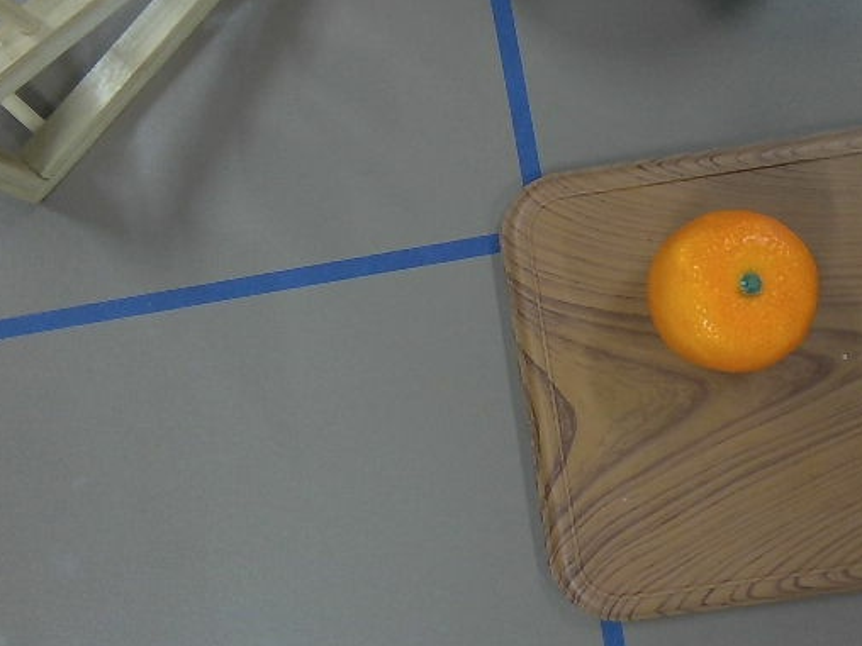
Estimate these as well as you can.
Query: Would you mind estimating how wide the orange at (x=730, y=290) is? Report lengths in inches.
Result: 2.8
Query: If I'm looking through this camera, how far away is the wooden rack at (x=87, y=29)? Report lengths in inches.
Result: 13.8
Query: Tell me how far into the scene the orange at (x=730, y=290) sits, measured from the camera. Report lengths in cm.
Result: 32.9
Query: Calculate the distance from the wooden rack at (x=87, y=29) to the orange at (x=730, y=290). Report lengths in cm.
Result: 30.3
